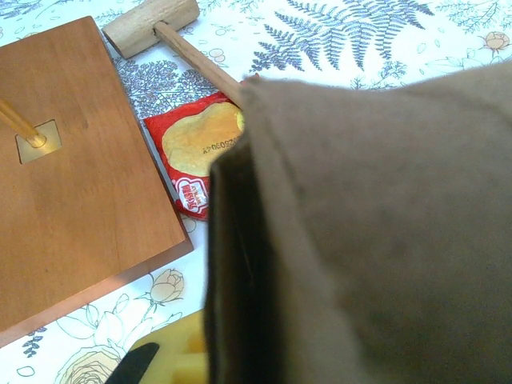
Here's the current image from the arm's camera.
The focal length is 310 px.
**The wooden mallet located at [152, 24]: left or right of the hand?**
Left

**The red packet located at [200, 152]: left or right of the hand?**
Left

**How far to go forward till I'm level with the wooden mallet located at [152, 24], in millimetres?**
About 193 millimetres

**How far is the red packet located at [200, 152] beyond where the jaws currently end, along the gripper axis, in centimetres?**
About 9.6 centimetres

